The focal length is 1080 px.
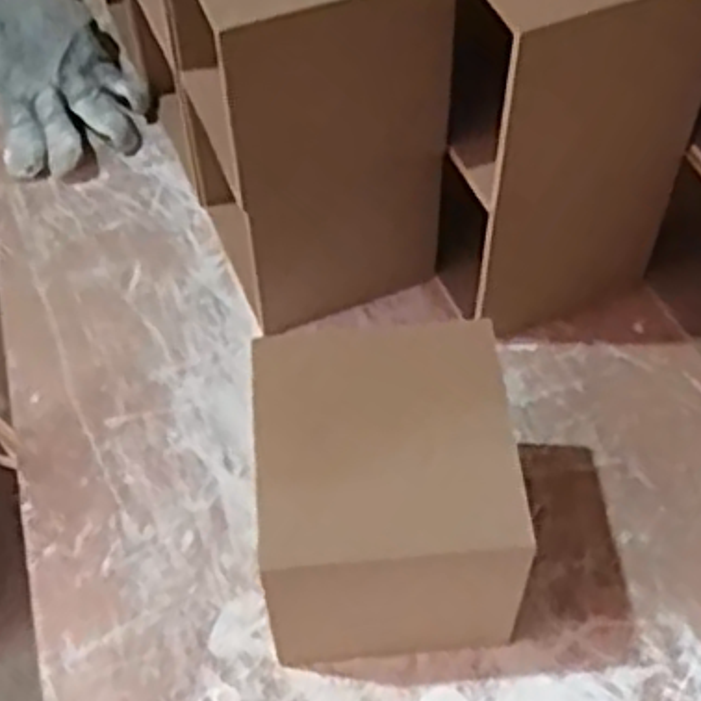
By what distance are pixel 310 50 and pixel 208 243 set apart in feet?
0.698

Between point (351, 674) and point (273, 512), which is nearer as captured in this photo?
point (273, 512)

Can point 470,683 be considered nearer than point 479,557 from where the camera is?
No

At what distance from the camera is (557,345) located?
1.991 feet

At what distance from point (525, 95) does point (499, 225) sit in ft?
0.283

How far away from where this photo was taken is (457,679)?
502 mm

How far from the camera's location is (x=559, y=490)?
55.5 centimetres

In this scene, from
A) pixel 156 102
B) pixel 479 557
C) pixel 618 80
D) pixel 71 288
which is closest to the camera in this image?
pixel 479 557

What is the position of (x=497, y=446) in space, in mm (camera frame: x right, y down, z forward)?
(60, 39, 442)

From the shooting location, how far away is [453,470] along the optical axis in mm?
435

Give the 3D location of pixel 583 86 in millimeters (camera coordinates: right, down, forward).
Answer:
(102, -116, 471)

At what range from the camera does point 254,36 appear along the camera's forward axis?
450 millimetres

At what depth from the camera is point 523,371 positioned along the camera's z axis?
59.7 cm

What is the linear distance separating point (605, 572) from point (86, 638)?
252 mm

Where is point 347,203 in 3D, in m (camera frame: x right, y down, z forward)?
(-0.001, -0.077, 0.561)

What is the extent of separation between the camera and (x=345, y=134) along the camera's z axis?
1.711 ft

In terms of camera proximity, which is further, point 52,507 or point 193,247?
point 193,247

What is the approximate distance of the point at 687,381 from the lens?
23.39 inches

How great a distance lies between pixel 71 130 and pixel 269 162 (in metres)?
0.235

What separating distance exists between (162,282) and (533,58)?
0.284m

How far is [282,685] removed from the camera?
1.647 ft

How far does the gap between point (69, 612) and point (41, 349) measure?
6.19 inches

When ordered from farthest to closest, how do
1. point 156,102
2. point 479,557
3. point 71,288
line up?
point 156,102
point 71,288
point 479,557
